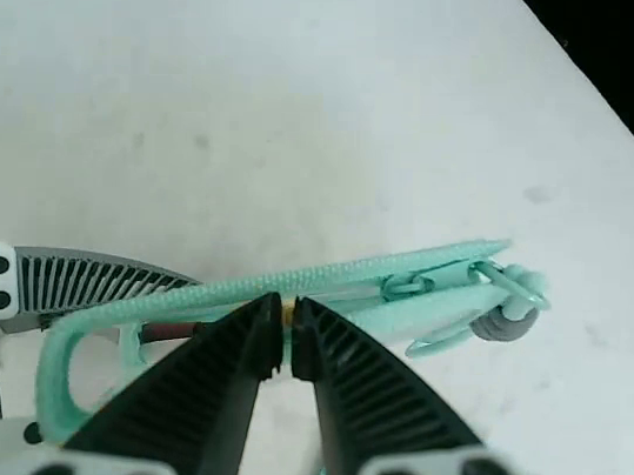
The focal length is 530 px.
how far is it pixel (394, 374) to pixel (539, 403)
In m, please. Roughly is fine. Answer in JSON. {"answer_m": 0.26}
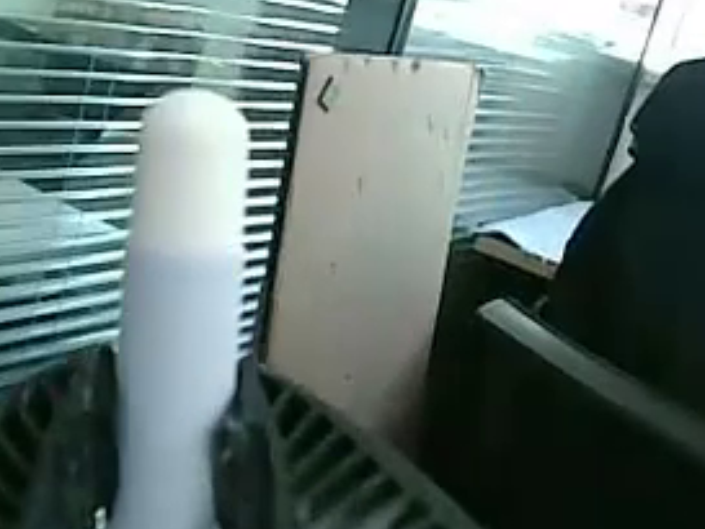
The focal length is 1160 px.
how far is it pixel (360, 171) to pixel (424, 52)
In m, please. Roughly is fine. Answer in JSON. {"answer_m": 0.21}
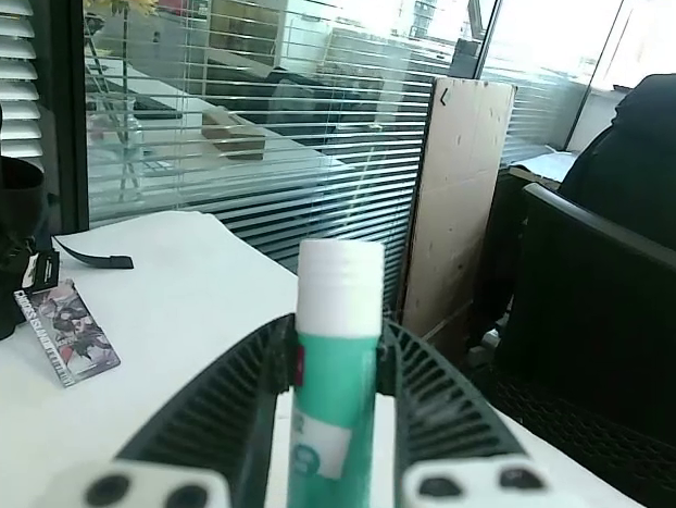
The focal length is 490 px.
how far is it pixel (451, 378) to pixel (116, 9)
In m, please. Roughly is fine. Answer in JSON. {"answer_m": 0.66}
